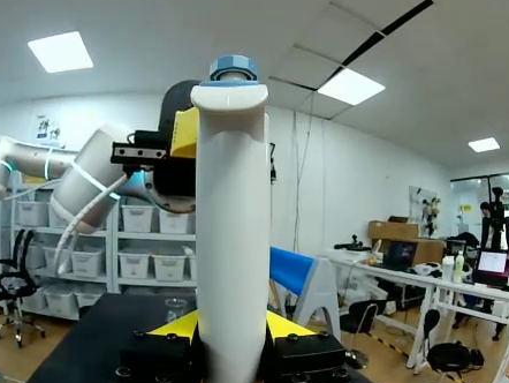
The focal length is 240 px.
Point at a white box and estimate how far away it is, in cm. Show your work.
Position in the image: (174, 223)
Opposite edges: (159, 222), (188, 222)
Apparent span = 188 − 159 = 29 px
Actual span ≈ 25.9 cm
Depth = focal length × actual span / apparent span = 240 × 25.9 / 29 = 214.3 cm
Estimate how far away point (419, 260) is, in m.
2.468
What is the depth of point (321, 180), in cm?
304.9
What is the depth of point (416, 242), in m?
1.692
